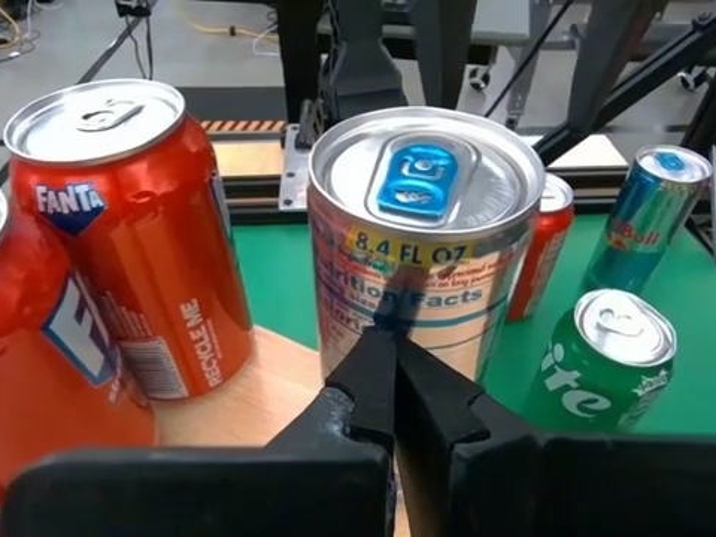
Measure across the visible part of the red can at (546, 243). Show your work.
Physical size: about 12.1 cm
Endpoints: (526, 316), (564, 181)
Size in pixels = sqrt((564 - 526)^2 + (316 - 181)^2) = 140 px
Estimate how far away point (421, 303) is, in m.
0.106
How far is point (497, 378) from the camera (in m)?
0.392
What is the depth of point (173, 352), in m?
0.185
